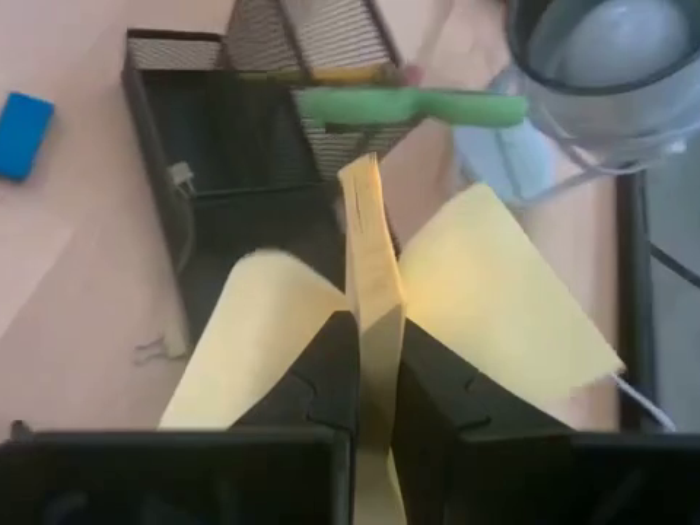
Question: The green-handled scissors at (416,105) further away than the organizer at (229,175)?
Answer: nope

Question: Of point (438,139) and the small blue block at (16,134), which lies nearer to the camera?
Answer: I'd say the small blue block at (16,134).

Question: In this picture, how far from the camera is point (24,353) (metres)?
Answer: Around 0.194 metres.

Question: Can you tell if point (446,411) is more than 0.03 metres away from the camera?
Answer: yep

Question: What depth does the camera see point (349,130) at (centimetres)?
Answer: The camera is 16.0 centimetres from point (349,130).

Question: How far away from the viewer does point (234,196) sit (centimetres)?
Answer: 21.5 centimetres.

